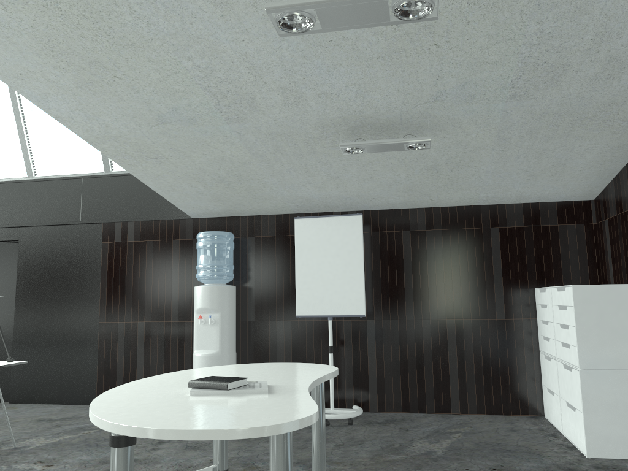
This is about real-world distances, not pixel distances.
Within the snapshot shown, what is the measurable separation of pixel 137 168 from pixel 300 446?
2.59 m

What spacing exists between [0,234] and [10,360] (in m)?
2.70

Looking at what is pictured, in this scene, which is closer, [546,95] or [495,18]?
[495,18]

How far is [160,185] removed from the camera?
4.92 m

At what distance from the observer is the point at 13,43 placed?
2.90 m

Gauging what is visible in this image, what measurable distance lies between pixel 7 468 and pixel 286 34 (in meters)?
3.45

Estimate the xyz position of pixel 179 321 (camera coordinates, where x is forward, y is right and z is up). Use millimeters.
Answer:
(5763, -1420, -907)

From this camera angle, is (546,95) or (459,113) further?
(459,113)

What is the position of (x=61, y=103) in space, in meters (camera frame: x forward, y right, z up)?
(3.51, -1.63, 0.85)

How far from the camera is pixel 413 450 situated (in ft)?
13.1

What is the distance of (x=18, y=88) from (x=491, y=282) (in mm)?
4202

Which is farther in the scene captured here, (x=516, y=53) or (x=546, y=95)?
(x=546, y=95)

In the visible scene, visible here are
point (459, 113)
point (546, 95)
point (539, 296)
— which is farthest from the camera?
point (539, 296)

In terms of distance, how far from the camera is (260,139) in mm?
3975

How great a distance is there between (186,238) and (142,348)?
1.27m

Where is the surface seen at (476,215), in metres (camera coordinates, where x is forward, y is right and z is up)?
(5.31, 1.59, 0.19)

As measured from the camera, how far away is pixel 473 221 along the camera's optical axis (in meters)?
5.31

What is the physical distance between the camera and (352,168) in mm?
4482

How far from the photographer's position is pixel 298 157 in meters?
4.28

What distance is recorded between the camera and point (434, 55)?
9.70 feet

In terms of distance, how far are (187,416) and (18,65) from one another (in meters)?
2.43

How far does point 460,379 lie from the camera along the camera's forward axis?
5170 mm

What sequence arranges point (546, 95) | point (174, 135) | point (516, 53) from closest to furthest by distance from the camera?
point (516, 53)
point (546, 95)
point (174, 135)
